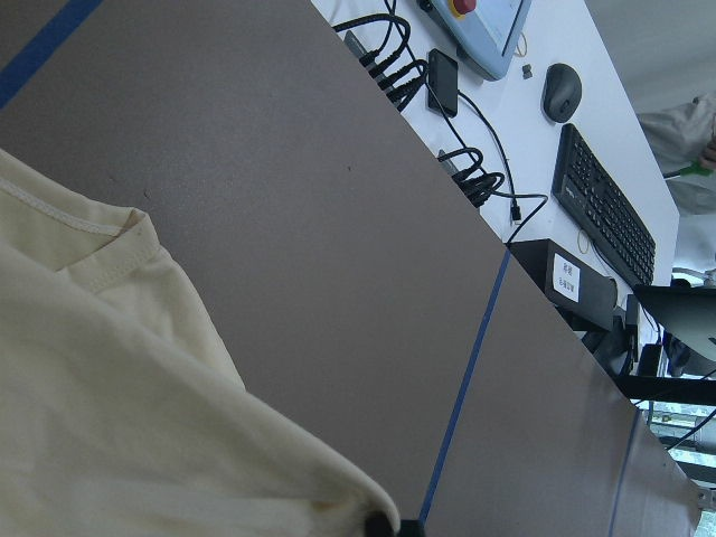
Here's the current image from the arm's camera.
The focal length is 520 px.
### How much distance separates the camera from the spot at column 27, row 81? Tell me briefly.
Estimated at 24.8 centimetres.

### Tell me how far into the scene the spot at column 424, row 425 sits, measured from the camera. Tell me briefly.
I'd estimate 43.9 centimetres.

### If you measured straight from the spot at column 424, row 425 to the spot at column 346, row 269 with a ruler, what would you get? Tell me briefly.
It's about 15.6 centimetres.

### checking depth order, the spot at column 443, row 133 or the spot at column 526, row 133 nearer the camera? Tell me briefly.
Should be the spot at column 443, row 133.

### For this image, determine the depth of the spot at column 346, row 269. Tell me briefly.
Around 38.6 centimetres.

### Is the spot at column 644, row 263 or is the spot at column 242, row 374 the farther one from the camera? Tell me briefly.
The spot at column 644, row 263, it's more distant.

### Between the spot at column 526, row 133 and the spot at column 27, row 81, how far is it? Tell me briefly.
Looks like 70.4 centimetres.

